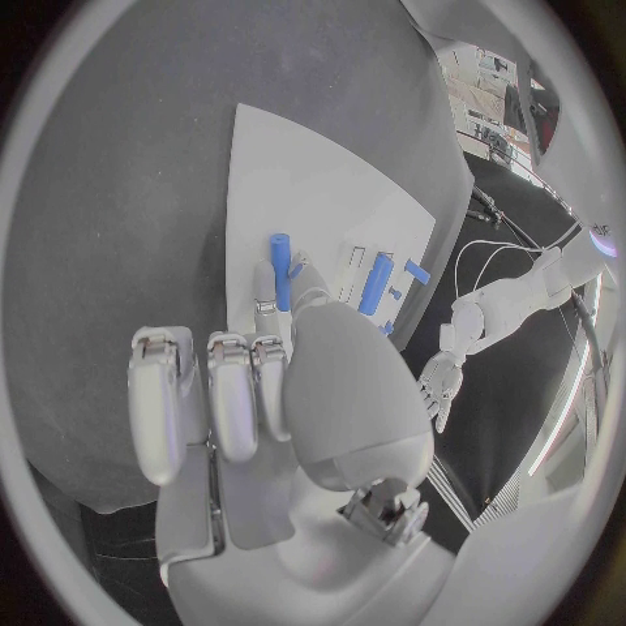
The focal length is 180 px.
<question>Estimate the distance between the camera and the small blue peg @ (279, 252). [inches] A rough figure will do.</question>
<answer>Roughly 5 inches.</answer>
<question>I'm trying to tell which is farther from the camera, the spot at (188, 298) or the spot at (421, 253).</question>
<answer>The spot at (421, 253).</answer>
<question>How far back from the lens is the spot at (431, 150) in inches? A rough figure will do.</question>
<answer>Roughly 7 inches.</answer>
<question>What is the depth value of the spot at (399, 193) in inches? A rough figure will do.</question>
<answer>Roughly 7 inches.</answer>
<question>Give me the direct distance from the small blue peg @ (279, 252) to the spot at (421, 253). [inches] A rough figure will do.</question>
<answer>Roughly 13 inches.</answer>
